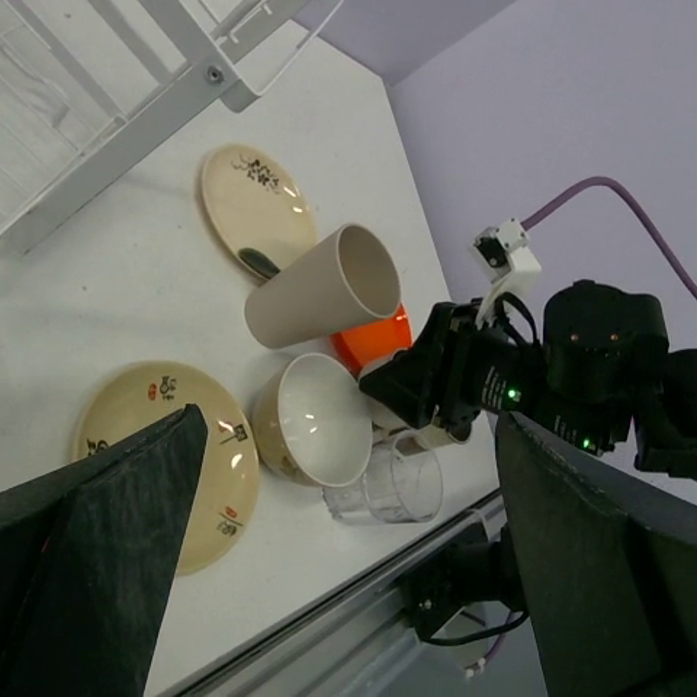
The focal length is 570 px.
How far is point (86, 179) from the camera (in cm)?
26.3
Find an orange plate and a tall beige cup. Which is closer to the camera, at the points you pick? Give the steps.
Orange plate: pixel (360, 344), depth ≈ 65.4 cm
Tall beige cup: pixel (340, 286), depth ≈ 46.2 cm
Depths: 46.2 < 65.4
Closer to the camera: tall beige cup
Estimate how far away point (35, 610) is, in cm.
7.7
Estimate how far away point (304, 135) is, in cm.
70.9
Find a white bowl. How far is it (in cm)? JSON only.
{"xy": [311, 421], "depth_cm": 54.4}
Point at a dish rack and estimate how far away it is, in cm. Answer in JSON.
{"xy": [41, 98], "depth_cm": 42.6}
